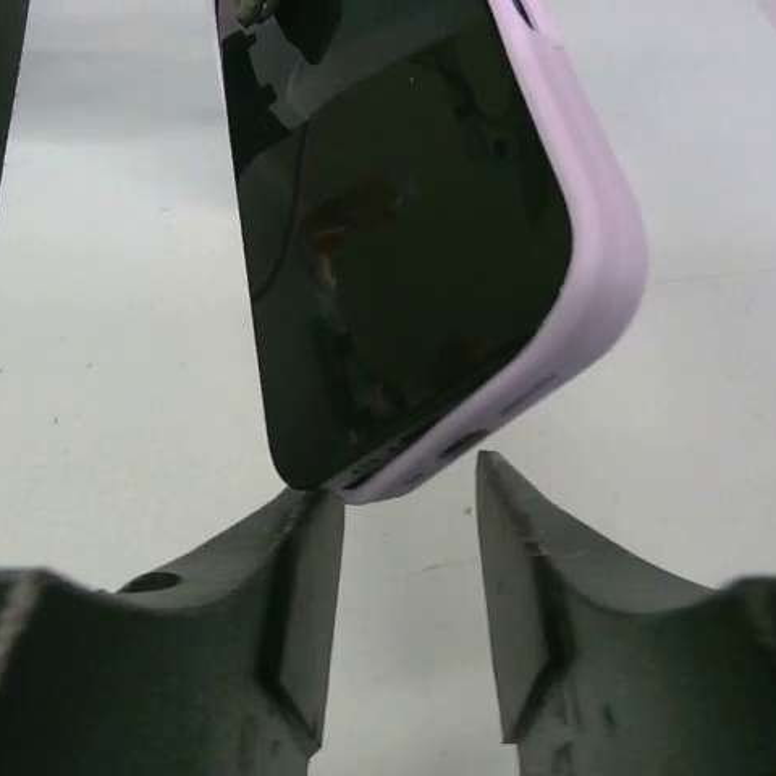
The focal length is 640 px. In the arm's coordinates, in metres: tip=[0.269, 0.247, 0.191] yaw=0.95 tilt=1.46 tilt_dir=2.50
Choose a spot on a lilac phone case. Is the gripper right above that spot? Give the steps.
Lilac phone case: at (597, 241)
Where the gripper would land: (339, 623)
Offset right in the picture ≈ 0.006 m
Offset up in the picture ≈ -0.012 m, after correcting for the viewing angle (in raw pixels, the point is above the landing spot)
Picture right, in the arm's axes = (cos(yaw), sin(yaw)) = (cos(0.95), sin(0.95)) = (0.582, 0.813)
Picture up, in the arm's axes = (-sin(yaw), cos(yaw)) = (-0.813, 0.582)
Move = offset right · picture right + offset up · picture up = 0.006 · (0.582, 0.813) + (-0.012) · (-0.813, 0.582) = (0.013, -0.002) m
New position = tip + move = (0.269, 0.247) + (0.013, -0.002) = (0.282, 0.245) m
Length of the move = √(0.013² + (-0.002)²) = 0.013 m
Lined up (within 0.02 m)? 0.013 < 0.02, so yes
